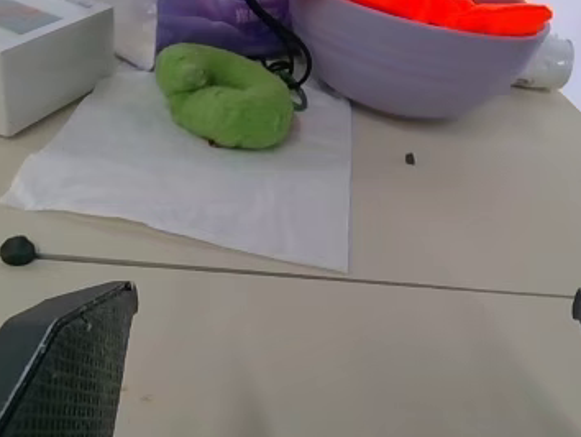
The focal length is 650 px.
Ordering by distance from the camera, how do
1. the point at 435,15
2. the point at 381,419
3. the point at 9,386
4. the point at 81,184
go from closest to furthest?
the point at 9,386
the point at 381,419
the point at 81,184
the point at 435,15

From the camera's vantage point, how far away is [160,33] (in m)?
0.35

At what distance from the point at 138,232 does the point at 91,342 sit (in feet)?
0.51

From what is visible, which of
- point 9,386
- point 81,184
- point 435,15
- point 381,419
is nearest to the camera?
point 9,386

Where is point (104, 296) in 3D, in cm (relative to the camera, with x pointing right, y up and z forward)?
(-2.6, -1.1, 8.9)

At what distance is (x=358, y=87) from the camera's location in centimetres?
37.7

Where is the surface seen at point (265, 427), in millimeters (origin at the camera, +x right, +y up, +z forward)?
(-7, -54, 164)

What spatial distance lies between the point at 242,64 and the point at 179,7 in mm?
57

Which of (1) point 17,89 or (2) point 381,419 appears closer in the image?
(2) point 381,419

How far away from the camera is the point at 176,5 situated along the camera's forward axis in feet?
1.18

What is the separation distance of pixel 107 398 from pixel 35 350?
0.072ft

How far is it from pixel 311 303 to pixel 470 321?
5.7cm

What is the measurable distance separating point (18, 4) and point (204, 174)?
126mm

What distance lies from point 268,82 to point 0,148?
12.8 centimetres

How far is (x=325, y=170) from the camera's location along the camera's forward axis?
1.022 feet

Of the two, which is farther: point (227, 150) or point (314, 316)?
point (227, 150)

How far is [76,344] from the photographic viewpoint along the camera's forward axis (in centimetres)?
7.6

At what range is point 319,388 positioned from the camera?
18.1cm

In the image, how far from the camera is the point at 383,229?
27.1 cm

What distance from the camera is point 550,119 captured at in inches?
17.96

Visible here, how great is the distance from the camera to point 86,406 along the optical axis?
0.257ft

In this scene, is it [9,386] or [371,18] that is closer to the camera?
[9,386]

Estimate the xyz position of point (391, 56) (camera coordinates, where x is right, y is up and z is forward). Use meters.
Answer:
(0.054, 0.085, 0.352)
